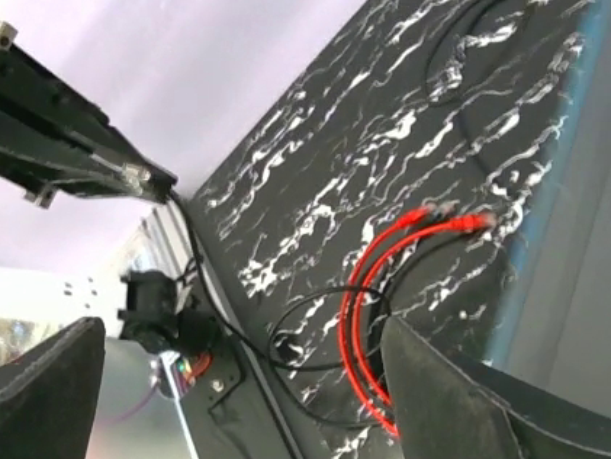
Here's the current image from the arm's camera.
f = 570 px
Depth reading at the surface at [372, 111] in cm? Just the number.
75.5
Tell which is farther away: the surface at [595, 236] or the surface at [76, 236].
surface at [76, 236]
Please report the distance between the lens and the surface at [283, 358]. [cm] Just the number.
67.5
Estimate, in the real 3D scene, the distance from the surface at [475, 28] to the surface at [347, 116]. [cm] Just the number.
18.5
